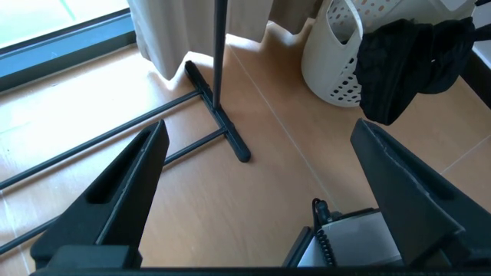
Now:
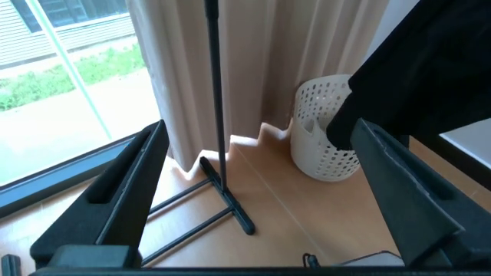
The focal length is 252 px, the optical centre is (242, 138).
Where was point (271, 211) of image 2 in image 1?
[271, 137]
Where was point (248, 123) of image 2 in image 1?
[253, 20]
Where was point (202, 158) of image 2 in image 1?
[188, 62]
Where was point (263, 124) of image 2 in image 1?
[269, 23]
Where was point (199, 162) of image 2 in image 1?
[185, 67]
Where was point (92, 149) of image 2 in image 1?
[34, 37]
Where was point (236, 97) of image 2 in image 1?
out of view
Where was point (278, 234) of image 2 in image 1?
[276, 164]
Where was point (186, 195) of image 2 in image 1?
[168, 110]
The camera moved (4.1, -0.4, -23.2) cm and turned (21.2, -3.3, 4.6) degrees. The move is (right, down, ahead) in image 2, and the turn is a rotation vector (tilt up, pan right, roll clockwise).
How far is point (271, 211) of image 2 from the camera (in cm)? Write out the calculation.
Same point in image 1: (271, 137)
Lens distortion: small
With the camera's turn undone = (271, 137) rotated by (-21.2, 3.3, -4.6) degrees = (292, 232)
Parallax in x = 292 - 271 = 21 px
Pixels from centre = 292 - 242 = 50 px
Depth = (focal length * move right - pixels from centre * move ahead) / parallax = (252 * 4.1 - 50 * (-23.2)) / 21 = (1033.2 - (-1160)) / 21 = 2193.2 / 21 = 104.4 cm
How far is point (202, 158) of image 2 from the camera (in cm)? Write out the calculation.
Same point in image 1: (188, 62)
Lens distortion: small
With the camera's turn undone = (188, 62) rotated by (-21.2, 3.3, -4.6) degrees = (203, 161)
Parallax in y = 161 - 158 = 3 px, too small to triangulate
Depth ≈ 119.8 cm
